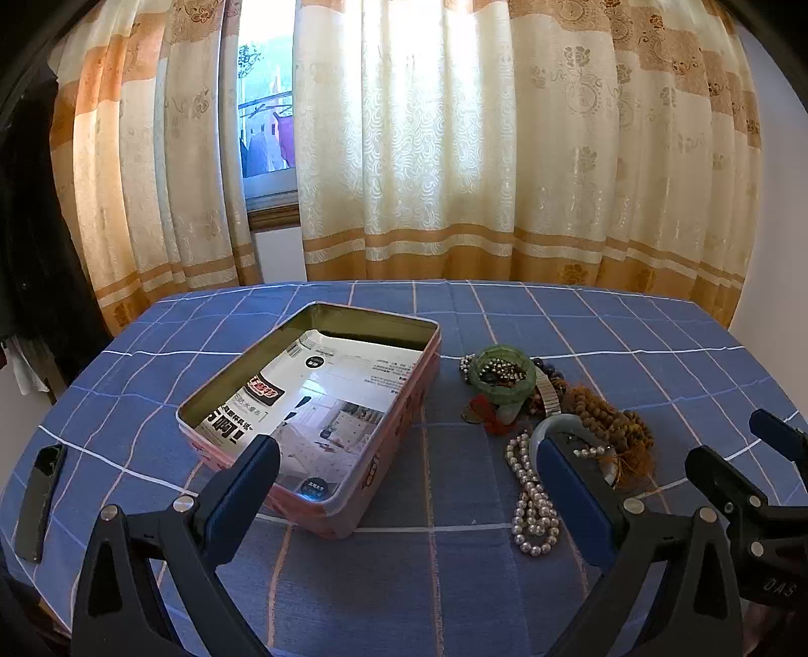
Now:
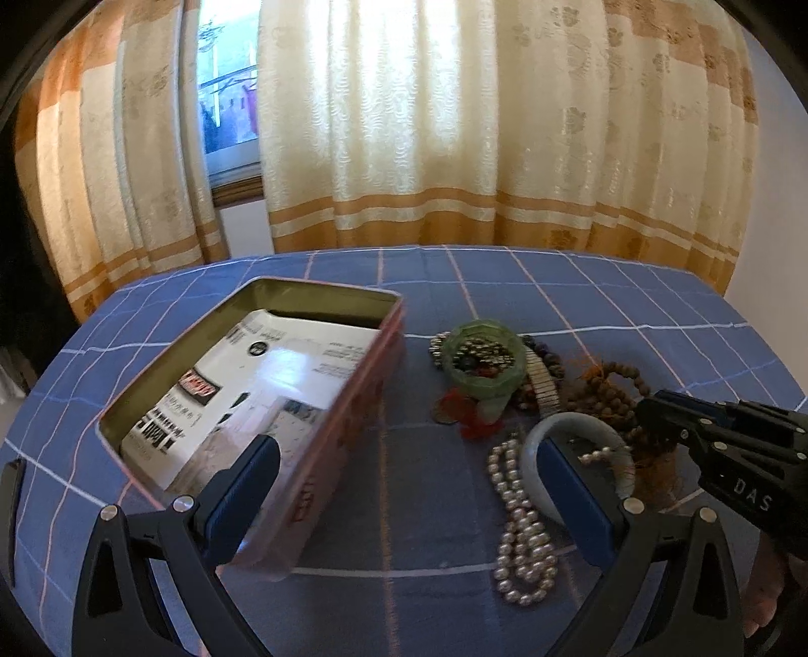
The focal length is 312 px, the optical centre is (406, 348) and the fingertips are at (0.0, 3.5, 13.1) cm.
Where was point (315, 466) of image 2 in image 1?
[379, 450]
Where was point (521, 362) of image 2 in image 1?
[531, 377]
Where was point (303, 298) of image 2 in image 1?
[353, 322]
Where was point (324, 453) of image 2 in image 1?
[385, 441]
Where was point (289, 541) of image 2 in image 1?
[358, 502]
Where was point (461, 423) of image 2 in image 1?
[485, 422]
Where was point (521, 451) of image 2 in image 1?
[530, 443]
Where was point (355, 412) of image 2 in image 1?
[406, 412]
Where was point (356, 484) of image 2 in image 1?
[404, 466]
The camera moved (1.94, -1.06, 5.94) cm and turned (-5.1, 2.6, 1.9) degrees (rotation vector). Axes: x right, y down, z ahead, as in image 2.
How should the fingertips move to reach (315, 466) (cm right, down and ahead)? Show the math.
Match in image 1: (379, 450)
Lens distortion: too large to triangulate
Estimated depth: about 13.1 cm
Right of the camera: about -4.2 cm
Down from the camera: about 5.4 cm
Offset = (right, down, depth) - fingertips = (-4.2, 5.4, 13.1) - (0.0, 3.5, 13.1) = (-4.2, 1.9, 0.0) cm
Between the fingers? no
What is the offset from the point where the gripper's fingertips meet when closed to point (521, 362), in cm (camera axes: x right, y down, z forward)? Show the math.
Match in image 1: (531, 377)
Lens distortion: small
Without the rotation = (531, 377) rotated by (5.1, -2.6, -1.9) degrees = (515, 345)
Disparity in y = 345 - 362 = -17 px
Pixels from centre = 345 - 348 = -3 px
Depth = (focal length * move down - pixels from centre * move ahead) / disparity = (312 * (-1.06) - (-3) * 5.94) / (-17) = (-330.72 - (-17.82)) / (-17) = -312.9 / (-17) = 18.4 cm
Right of the camera: about 7.1 cm
Down from the camera: about 0.9 cm
Offset = (right, down, depth) - fingertips = (7.1, 0.9, 18.4) - (0.0, 3.5, 13.1) = (7.1, -2.6, 5.3) cm
Between the fingers? no
